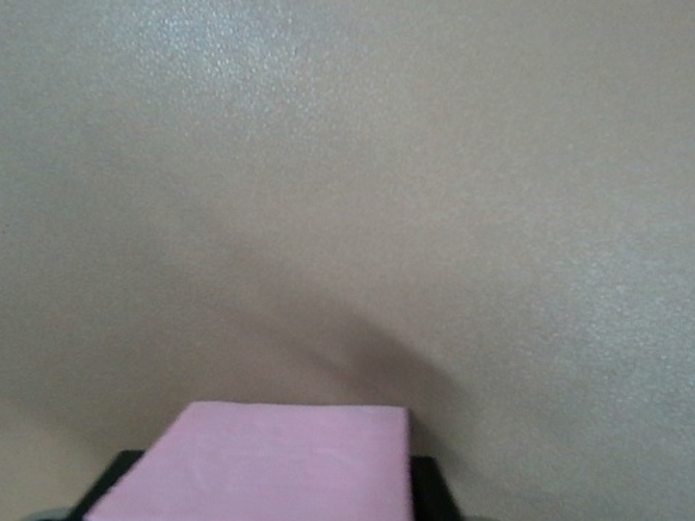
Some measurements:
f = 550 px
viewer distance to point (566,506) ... 155 mm
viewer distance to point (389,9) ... 141 mm
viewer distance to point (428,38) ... 141 mm
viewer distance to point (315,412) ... 151 mm
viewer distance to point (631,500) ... 154 mm
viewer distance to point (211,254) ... 153 mm
